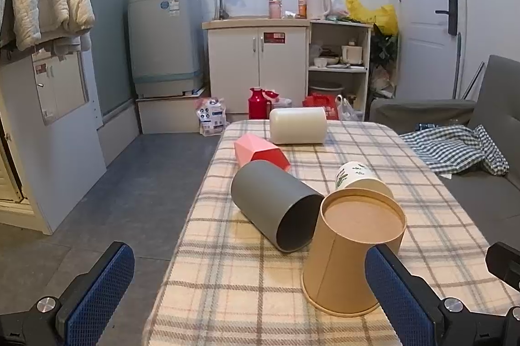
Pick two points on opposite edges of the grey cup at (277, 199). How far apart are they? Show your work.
True size ≈ 6.8 cm
Edges: (258, 229), (293, 176)
Apparent size = sqrt((293 - 258)^2 + (229 - 176)^2) = 64 px
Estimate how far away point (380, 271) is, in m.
0.09
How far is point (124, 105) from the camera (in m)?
1.85
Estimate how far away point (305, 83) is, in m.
1.96
